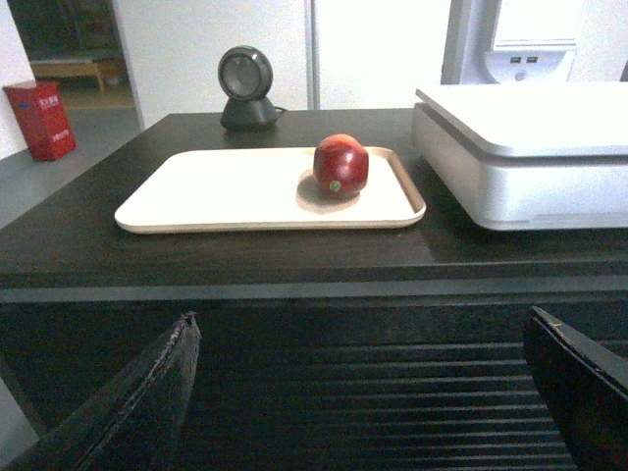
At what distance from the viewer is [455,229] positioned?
36.7 centimetres

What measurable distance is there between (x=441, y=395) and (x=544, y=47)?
0.504 meters

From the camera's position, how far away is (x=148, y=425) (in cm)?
7.6

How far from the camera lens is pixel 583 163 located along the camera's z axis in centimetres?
30.7

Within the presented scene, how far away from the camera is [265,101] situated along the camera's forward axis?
2.323 feet

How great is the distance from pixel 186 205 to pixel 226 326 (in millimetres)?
155

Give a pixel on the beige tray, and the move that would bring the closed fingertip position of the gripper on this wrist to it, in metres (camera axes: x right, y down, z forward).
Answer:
(217,191), offset (-0.132, -0.083, 0.356)

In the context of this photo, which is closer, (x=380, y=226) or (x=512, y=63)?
(x=380, y=226)

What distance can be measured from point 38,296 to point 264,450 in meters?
0.263

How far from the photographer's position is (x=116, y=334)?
35.5cm

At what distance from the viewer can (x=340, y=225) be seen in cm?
37.1

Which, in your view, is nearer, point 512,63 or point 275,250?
point 275,250

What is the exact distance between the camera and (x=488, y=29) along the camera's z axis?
558 mm

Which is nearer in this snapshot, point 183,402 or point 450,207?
point 183,402

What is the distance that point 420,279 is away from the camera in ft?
1.062

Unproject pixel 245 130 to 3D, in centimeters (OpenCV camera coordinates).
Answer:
(-13.8, -20.2, 69.9)

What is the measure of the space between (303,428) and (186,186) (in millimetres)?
303

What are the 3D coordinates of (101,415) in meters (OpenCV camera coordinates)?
(-0.038, 0.030, 0.067)
